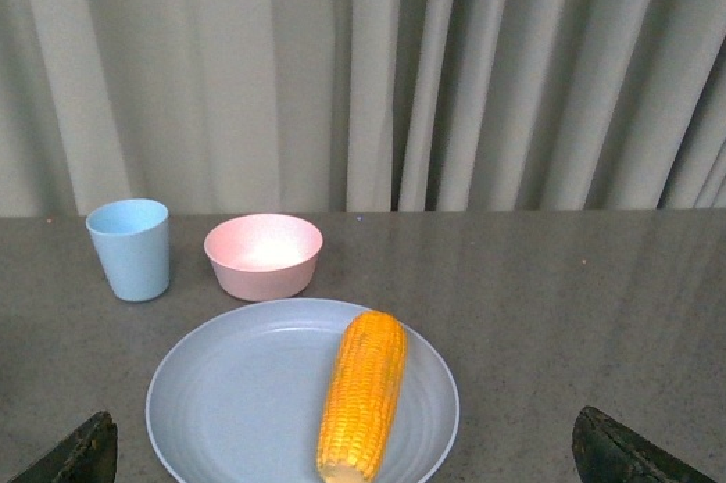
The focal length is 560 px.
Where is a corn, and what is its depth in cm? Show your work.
Pixel: (360, 396)
Edges: (328, 393), (396, 411)
Span in pixels = √((396 − 328)² + (411 − 393)²) = 70 px
Real span ≈ 4.8 cm
Distance = focal length × real span ÷ span in pixels = 560 × 4.8 ÷ 70 = 38.4 cm
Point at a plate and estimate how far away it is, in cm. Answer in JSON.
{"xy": [228, 404], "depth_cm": 42.4}
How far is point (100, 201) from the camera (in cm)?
71.0
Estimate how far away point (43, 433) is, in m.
0.408
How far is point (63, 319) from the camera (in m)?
0.528
